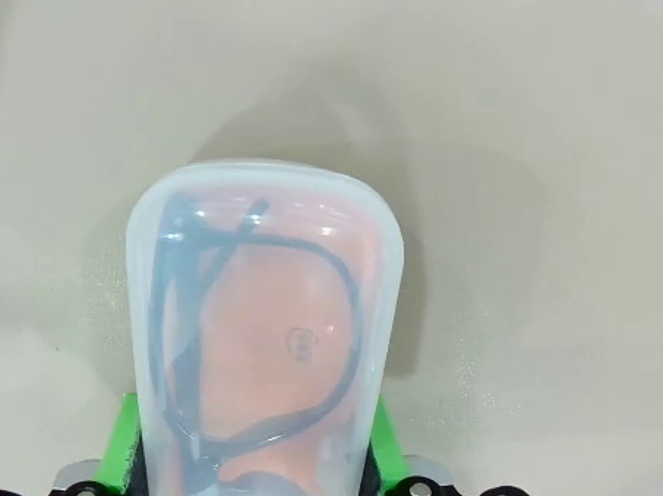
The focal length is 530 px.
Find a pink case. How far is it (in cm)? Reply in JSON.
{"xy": [262, 350], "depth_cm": 12.3}
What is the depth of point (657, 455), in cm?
16.4
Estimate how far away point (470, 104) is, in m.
0.121
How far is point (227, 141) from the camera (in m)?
0.127
